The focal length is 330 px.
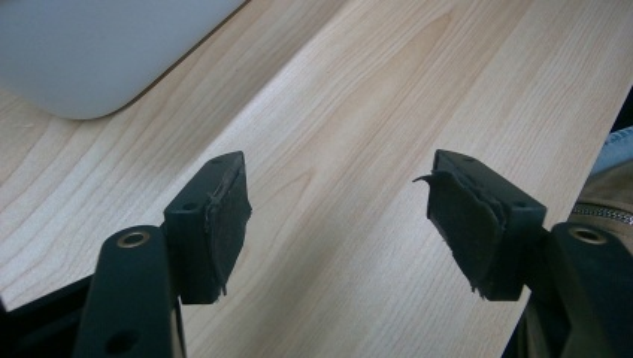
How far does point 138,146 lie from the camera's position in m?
0.161

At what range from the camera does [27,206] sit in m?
0.147

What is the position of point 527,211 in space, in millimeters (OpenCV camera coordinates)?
(45, 7, 69)

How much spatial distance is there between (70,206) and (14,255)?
2.9 cm

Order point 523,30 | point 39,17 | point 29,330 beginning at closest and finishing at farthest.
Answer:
point 29,330 → point 39,17 → point 523,30

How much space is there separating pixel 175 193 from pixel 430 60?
0.536ft

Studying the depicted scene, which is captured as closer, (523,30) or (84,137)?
(84,137)

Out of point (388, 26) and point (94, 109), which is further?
point (388, 26)

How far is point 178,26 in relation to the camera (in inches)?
6.14

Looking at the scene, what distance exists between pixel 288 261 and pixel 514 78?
0.175 m

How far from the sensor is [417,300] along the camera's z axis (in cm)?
15.4

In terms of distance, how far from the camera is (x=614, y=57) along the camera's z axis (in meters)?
0.212

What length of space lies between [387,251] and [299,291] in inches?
1.84

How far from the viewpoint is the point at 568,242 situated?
0.065 metres

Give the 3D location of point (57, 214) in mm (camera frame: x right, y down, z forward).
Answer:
(-119, 16, 148)

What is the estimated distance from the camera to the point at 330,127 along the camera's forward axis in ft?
0.576

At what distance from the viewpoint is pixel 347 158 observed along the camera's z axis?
0.561 feet

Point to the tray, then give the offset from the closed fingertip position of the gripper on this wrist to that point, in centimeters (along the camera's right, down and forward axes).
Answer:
(97, 51), offset (-9.2, -4.7, 2.1)
